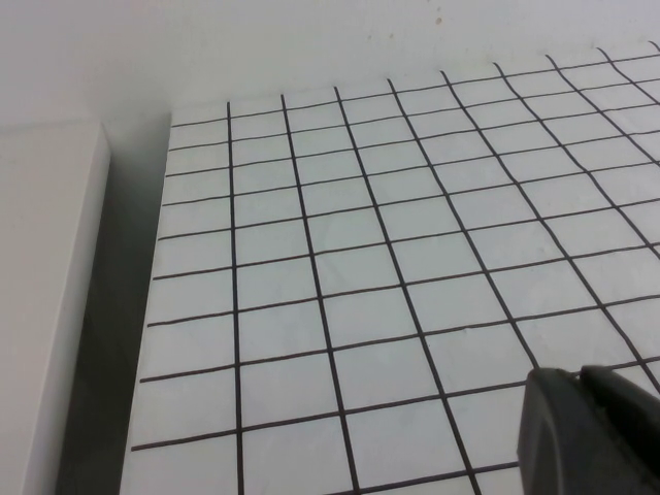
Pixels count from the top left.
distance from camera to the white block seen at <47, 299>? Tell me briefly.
About 0.407 metres from the camera.
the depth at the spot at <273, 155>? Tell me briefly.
That's 0.520 metres.
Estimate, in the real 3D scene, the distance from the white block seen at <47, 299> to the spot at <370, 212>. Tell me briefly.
Just about 0.224 metres.
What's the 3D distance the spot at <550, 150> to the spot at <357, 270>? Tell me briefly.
The distance is about 0.202 metres.
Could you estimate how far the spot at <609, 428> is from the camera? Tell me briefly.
Close to 0.088 metres.
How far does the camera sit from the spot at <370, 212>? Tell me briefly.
The camera is 0.447 metres from the spot at <370, 212>.
